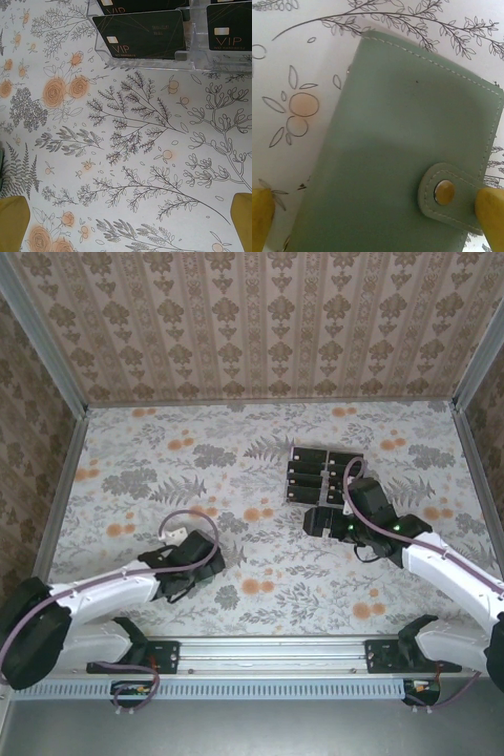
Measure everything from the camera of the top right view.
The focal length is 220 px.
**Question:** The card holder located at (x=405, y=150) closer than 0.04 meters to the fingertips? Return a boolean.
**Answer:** True

